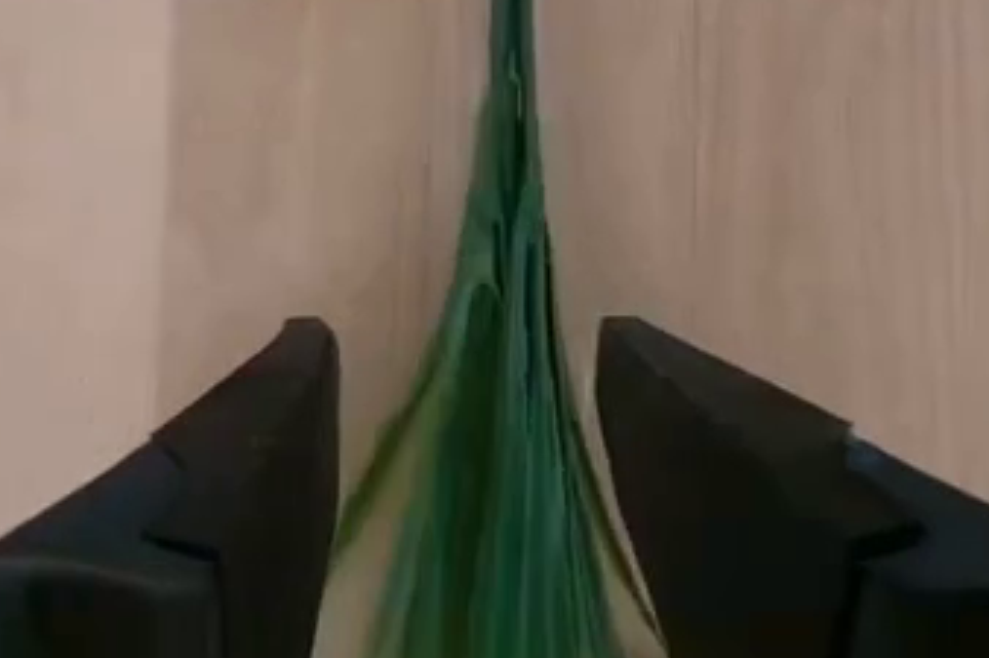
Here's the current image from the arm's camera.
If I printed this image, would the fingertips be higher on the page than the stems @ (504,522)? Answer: Yes.
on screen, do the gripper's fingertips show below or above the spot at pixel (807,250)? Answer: Below.
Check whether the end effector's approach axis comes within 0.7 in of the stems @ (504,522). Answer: No.
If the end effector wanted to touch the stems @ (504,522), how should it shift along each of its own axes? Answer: Right: 0.4 in, then down: 1.6 in, then forward: 1.1 in.
